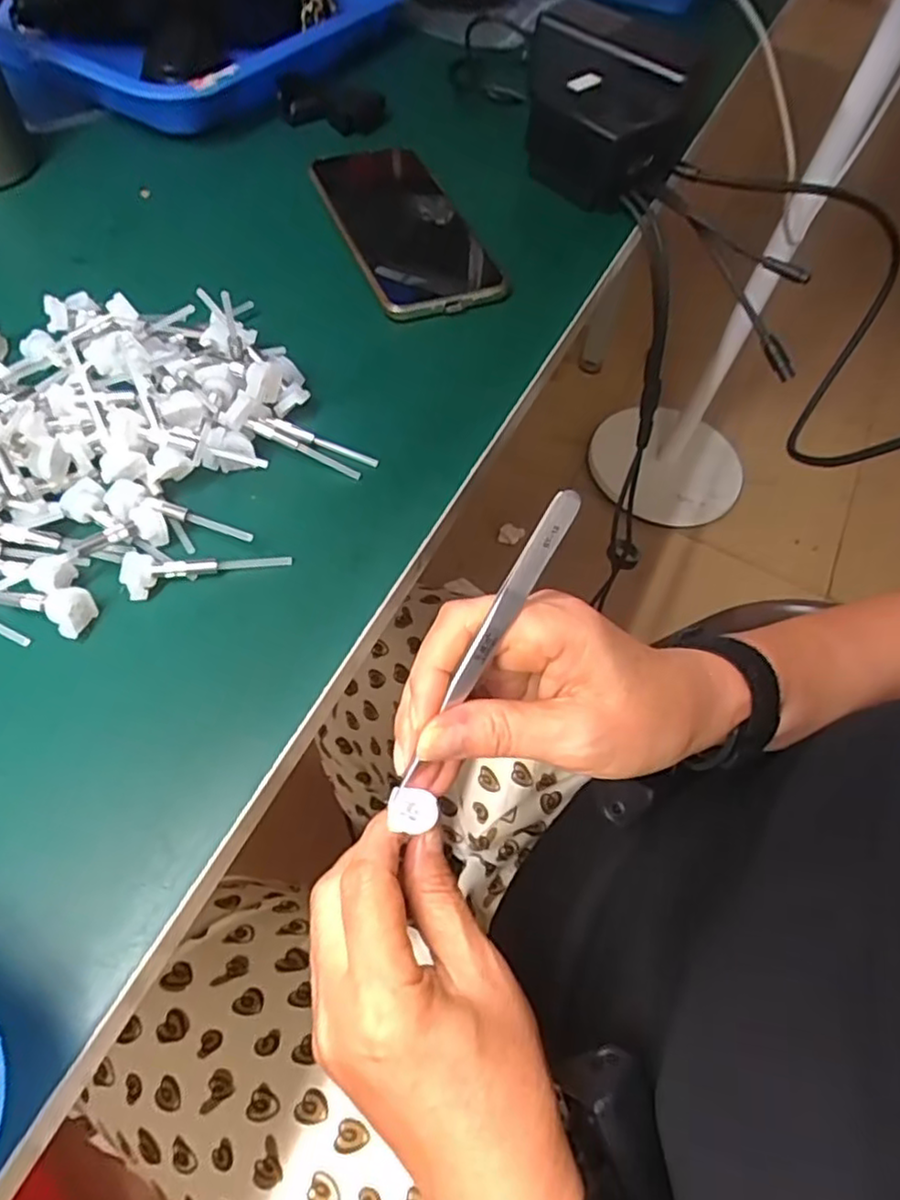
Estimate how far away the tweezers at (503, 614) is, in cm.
24.0
